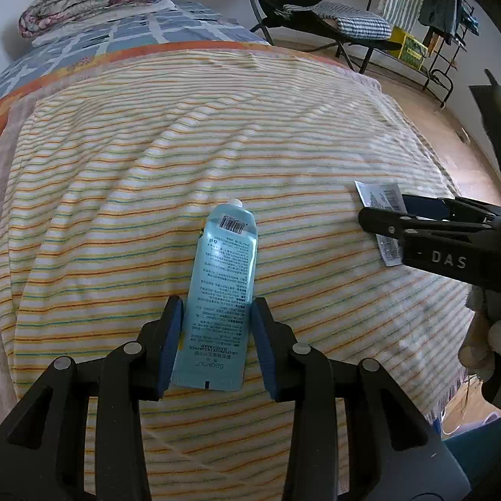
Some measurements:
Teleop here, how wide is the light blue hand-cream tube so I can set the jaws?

~3.3 cm.

